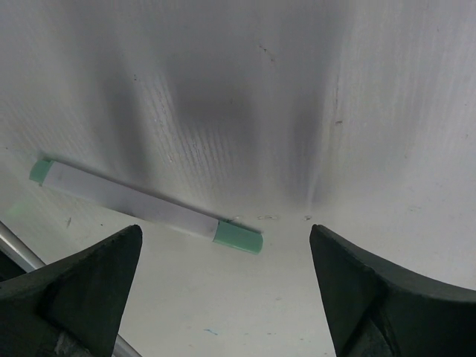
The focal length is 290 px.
Distance between end-effector fingertips and the green cap at (236, 237), in centimetres? Return JSON.
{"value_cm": 1.9}
